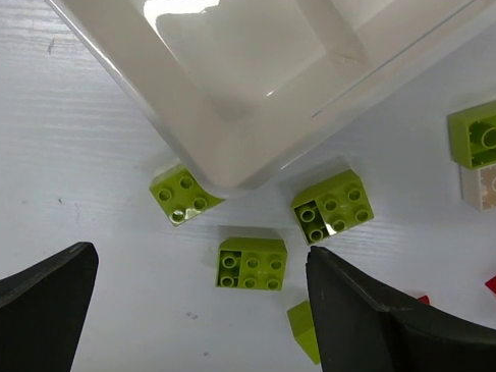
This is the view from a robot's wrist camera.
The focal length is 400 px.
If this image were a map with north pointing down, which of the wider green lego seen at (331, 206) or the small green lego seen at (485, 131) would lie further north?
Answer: the wider green lego
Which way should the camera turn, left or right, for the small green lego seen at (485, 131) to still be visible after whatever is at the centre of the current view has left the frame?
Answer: right
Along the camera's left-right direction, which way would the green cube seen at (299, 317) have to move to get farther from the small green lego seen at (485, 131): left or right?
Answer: left
